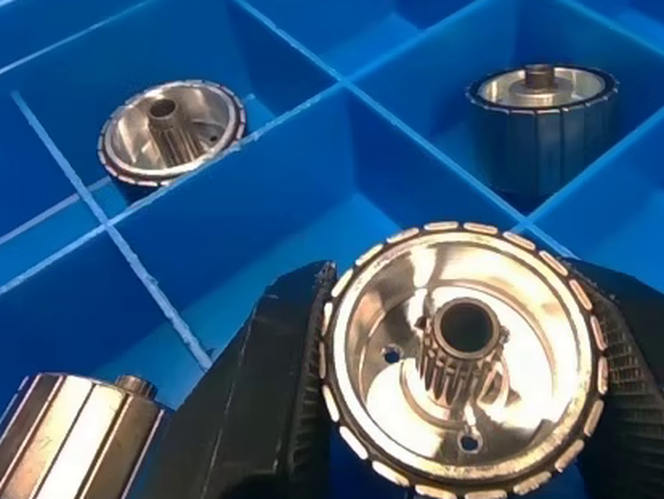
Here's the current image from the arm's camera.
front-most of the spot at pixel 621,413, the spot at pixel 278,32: The spot at pixel 621,413
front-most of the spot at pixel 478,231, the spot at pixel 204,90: The spot at pixel 478,231
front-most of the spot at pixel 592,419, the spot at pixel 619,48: The spot at pixel 592,419
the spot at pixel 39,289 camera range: 116 millimetres
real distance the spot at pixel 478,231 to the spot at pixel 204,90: 86 millimetres
